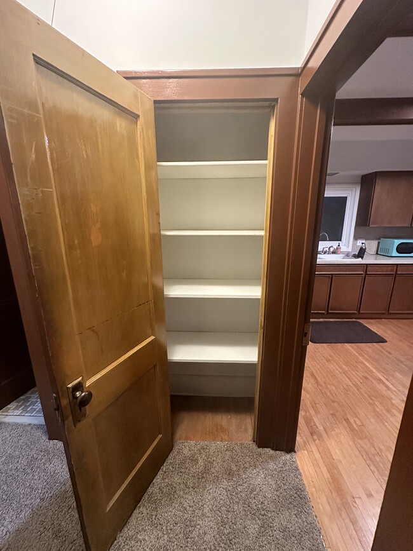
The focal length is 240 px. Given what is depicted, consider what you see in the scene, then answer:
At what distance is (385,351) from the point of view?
2922 millimetres

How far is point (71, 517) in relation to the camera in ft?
4.23

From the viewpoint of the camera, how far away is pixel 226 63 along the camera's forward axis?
3.81 ft

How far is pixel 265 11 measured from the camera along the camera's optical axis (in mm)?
1105

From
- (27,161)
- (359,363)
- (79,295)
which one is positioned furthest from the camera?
(359,363)

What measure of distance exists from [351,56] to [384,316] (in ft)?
13.0

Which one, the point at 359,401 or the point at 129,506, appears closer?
the point at 129,506

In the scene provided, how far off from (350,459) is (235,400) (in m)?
0.89

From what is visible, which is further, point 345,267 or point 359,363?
point 345,267

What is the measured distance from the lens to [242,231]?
1.65 meters

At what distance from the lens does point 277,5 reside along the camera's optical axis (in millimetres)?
1093

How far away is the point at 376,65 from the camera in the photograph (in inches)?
63.6

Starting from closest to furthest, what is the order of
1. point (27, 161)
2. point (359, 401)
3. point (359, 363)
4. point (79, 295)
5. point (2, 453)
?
1. point (27, 161)
2. point (79, 295)
3. point (2, 453)
4. point (359, 401)
5. point (359, 363)

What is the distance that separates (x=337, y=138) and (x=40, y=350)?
4.00 m

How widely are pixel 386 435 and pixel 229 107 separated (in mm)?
2493

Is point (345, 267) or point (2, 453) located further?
point (345, 267)

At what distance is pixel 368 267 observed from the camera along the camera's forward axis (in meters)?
3.59

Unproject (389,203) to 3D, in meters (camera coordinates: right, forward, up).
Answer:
(2.76, 3.60, 1.09)

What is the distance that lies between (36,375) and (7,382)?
0.81 meters

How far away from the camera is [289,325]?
139 centimetres

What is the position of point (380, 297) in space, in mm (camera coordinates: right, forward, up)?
(2681, 3686, -333)

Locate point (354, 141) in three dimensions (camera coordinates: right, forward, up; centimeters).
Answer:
(208, 335, 188)

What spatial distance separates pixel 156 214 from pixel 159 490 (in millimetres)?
1597
